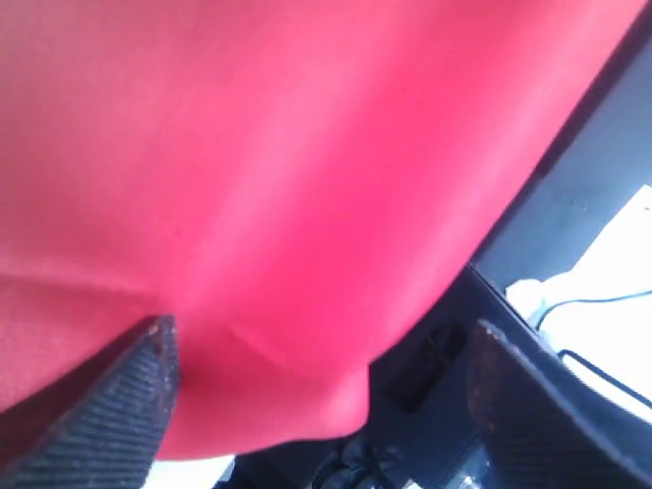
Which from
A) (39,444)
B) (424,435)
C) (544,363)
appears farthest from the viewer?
(424,435)

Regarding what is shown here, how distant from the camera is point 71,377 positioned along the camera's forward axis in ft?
0.283

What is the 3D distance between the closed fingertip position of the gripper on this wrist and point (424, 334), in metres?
0.116

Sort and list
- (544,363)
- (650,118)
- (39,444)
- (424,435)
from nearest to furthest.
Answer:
(39,444) < (544,363) < (424,435) < (650,118)

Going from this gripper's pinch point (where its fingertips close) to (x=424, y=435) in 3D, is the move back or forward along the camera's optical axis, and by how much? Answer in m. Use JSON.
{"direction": "forward", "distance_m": 0.091}

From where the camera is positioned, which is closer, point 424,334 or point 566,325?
point 424,334

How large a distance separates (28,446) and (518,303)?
1.103 feet

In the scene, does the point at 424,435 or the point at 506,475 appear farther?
the point at 424,435

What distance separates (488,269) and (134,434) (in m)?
0.278

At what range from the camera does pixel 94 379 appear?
85 millimetres

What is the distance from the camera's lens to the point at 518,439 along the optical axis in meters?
0.095

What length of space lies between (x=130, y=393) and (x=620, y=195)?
369 millimetres

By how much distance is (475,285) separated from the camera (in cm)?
22.6

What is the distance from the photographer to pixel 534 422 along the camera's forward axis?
8.9cm

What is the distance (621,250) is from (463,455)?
0.279 metres

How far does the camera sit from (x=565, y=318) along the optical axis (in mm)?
367

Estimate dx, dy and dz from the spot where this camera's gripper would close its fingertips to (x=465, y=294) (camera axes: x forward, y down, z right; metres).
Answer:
(0.106, 0.001, 0.062)

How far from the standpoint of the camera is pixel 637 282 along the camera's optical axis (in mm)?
390

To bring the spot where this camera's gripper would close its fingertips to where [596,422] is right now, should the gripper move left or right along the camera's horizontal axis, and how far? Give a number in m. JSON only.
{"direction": "right", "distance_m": 0.039}

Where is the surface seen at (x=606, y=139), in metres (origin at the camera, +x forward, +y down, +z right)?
(0.299, -0.049, 0.167)

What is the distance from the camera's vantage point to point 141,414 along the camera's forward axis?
3.84 inches

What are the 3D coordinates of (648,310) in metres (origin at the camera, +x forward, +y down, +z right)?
(0.385, 0.067, 0.247)

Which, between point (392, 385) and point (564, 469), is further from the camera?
point (392, 385)

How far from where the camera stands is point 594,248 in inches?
15.59

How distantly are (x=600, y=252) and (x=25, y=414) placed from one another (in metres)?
0.417

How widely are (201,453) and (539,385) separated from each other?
3.85 inches

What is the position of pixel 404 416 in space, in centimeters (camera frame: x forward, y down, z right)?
(21.6, 8.3, 3.5)
